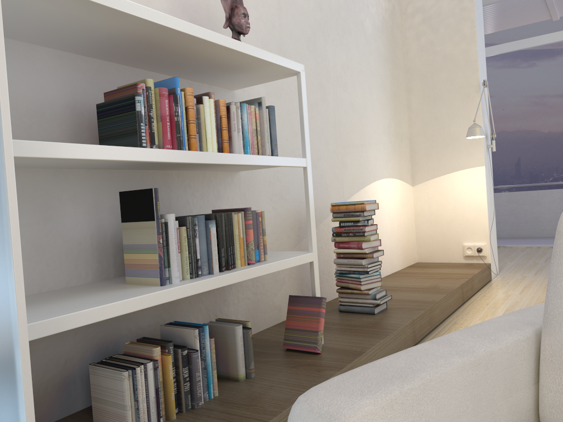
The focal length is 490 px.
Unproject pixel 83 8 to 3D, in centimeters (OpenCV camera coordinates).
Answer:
(-60, -61, 147)

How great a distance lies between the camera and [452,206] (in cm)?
480

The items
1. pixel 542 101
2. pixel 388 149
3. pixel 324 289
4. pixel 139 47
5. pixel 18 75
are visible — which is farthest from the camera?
pixel 542 101

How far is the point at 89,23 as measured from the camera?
1592 millimetres

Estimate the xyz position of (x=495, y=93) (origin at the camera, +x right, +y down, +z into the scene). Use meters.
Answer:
(4.95, -2.72, 11.30)

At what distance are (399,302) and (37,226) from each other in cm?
231

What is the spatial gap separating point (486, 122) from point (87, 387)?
14.1ft

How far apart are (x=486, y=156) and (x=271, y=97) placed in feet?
8.81

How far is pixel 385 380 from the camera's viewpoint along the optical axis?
83cm

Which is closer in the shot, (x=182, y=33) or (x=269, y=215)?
(x=182, y=33)

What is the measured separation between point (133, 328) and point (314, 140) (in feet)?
6.10

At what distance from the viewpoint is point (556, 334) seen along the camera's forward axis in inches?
39.4

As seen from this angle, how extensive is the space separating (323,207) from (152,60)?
175 centimetres

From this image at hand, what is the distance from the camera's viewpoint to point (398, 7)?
492cm

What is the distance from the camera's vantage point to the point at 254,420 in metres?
1.64

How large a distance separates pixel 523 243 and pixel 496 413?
270 inches

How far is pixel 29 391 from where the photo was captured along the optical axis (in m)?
1.00

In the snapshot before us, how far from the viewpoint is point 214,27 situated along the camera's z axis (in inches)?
101

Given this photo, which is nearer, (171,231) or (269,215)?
(171,231)

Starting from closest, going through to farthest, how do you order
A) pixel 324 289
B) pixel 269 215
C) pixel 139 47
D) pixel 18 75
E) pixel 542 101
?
pixel 18 75
pixel 139 47
pixel 269 215
pixel 324 289
pixel 542 101

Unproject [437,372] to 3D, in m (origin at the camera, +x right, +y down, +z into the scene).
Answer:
(0.28, 0.29, 0.86)

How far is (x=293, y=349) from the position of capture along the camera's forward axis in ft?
7.70

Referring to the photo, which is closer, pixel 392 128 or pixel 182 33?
pixel 182 33
